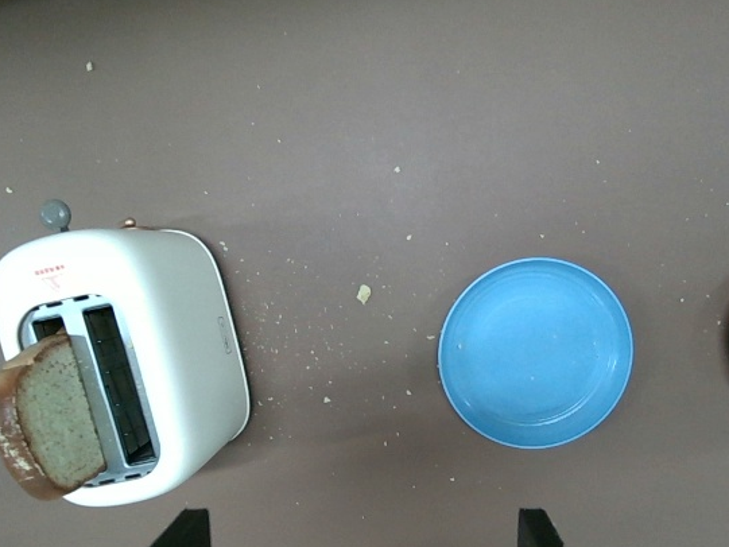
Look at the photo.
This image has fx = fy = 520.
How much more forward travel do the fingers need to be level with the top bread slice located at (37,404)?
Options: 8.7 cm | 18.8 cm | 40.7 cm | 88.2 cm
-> 18.8 cm
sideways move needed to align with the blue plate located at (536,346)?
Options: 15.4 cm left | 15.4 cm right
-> 15.4 cm right
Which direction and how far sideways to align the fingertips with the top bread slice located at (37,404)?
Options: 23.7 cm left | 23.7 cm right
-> 23.7 cm left
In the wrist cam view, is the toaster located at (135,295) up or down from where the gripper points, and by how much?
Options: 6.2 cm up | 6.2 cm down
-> 6.2 cm up
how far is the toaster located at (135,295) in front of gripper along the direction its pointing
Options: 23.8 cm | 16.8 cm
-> 23.8 cm
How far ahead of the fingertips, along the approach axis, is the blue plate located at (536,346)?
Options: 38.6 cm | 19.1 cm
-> 38.6 cm
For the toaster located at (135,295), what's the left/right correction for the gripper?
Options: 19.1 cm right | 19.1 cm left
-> 19.1 cm left
